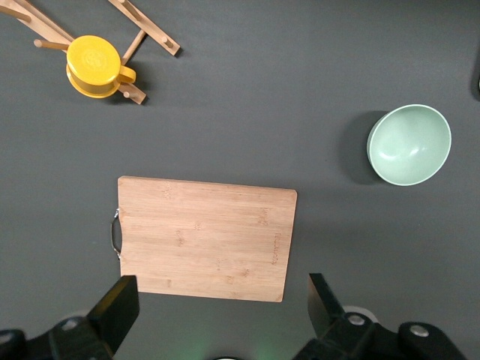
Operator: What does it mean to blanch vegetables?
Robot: Boil briefly, then cool in ice water
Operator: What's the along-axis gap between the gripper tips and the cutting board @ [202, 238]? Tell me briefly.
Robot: Something like 15.3 in.
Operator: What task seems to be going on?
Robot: The robot may be about to move kitchen items around on the table, but no clear task is under way yet.
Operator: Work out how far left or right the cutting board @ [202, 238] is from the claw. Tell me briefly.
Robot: 2.7 in left or so.
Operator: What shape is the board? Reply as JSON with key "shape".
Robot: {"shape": "rectangle"}
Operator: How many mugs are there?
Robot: There is one mug.
